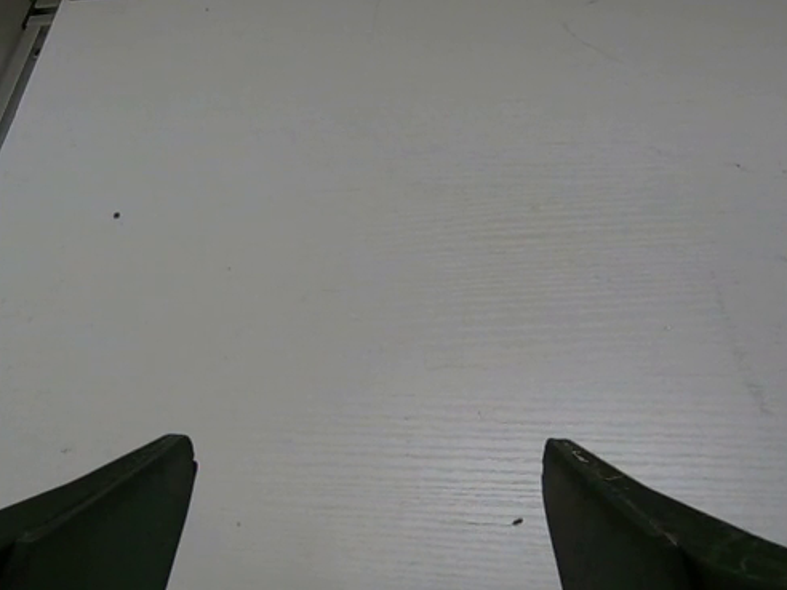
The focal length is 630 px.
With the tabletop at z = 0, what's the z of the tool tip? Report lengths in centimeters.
approx. 9.3 centimeters
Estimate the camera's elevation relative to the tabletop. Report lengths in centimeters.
approx. 23.4 centimeters
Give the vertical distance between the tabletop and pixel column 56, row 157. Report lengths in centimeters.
approx. 0.0 centimeters
